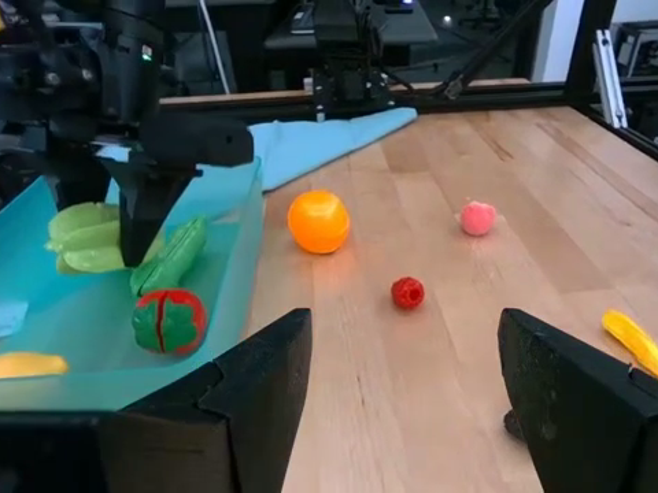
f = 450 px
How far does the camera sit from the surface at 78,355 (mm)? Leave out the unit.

314

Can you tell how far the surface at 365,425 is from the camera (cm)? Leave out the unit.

25.3

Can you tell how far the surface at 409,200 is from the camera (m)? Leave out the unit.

0.467

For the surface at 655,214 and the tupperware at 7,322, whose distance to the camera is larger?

surface at 655,214

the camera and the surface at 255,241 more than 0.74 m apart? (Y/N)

N

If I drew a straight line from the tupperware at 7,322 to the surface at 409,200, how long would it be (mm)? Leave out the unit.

359

